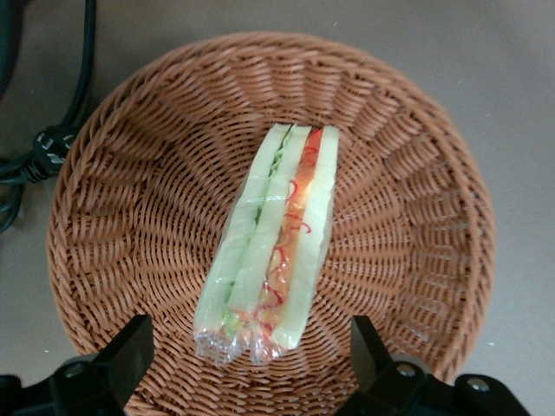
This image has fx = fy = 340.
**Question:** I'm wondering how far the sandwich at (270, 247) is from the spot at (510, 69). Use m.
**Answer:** 0.229 meters.

